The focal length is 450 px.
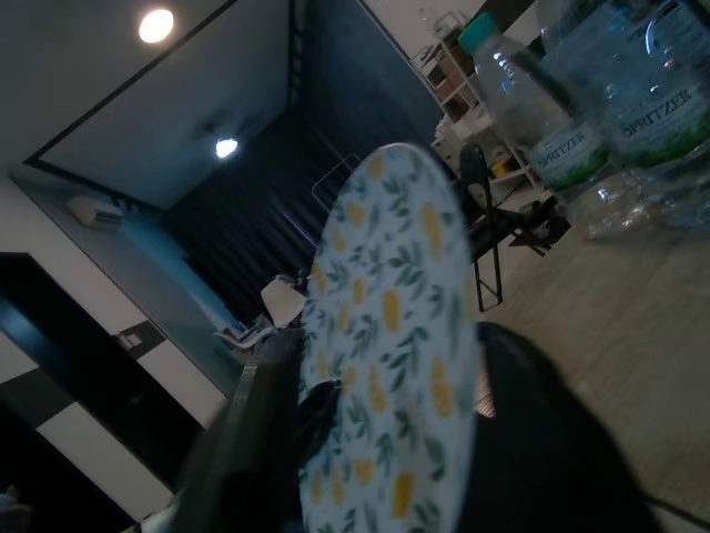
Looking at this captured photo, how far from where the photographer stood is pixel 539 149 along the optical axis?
38.0 centimetres

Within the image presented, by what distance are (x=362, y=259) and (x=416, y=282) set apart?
43 mm

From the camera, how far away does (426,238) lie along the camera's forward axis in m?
0.127

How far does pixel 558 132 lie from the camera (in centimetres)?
37.1

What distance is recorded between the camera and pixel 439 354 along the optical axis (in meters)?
0.111

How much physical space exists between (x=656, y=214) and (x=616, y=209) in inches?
1.56

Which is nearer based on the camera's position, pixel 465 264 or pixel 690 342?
pixel 465 264

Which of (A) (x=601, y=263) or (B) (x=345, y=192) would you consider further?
(A) (x=601, y=263)

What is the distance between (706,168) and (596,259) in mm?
109

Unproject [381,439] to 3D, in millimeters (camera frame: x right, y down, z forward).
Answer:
(9, 60, 150)

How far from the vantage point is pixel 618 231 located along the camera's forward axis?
1.245ft

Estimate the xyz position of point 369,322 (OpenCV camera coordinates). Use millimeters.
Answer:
(5, 22, 157)

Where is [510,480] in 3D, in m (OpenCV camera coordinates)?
(0.046, 0.066, 0.133)

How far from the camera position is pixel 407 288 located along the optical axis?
0.133m

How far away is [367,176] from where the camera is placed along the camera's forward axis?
172mm

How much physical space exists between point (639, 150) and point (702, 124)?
0.116 ft

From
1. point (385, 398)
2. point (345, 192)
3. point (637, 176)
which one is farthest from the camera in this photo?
point (637, 176)

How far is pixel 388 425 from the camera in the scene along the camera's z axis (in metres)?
0.147

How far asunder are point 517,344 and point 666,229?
12.29 inches

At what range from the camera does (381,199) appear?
0.159 metres

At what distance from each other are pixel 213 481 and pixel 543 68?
0.404 metres

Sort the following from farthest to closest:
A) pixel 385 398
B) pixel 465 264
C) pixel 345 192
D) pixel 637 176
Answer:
pixel 637 176, pixel 345 192, pixel 385 398, pixel 465 264
